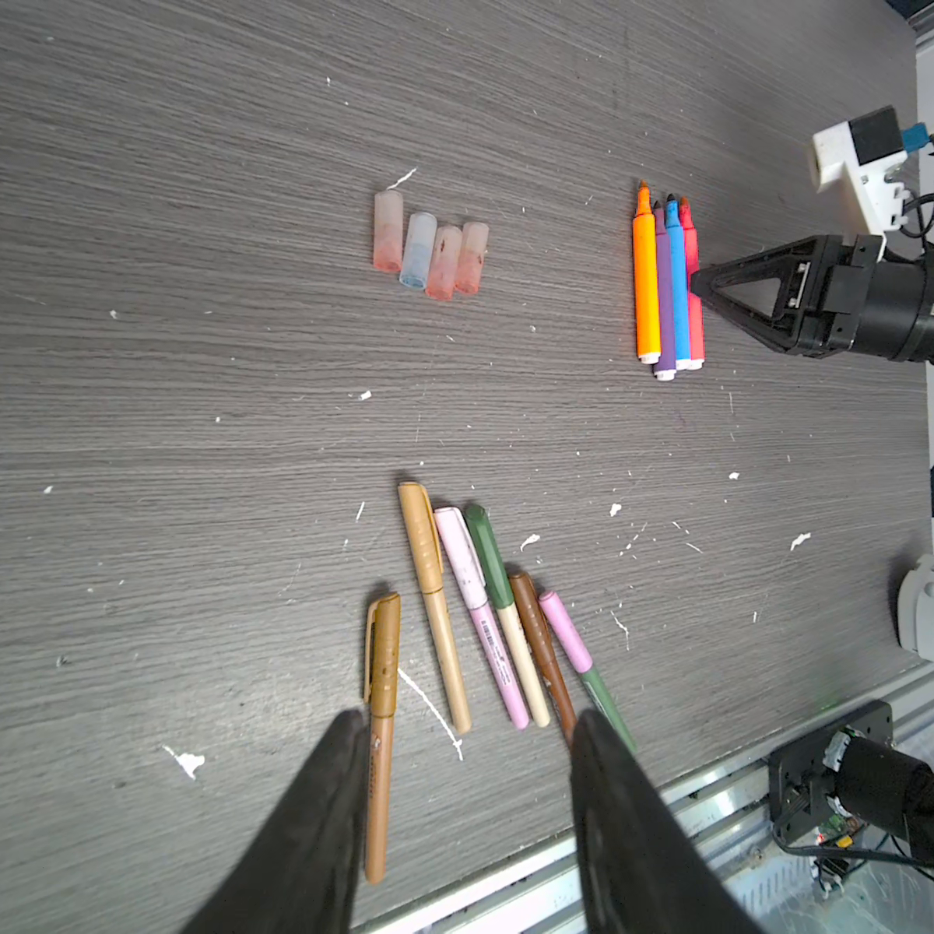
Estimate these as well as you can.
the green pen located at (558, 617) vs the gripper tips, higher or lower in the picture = higher
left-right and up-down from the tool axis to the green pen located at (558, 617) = 2.4 in to the right; 5.7 in down
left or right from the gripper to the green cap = right
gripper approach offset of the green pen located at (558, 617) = 7.2 in
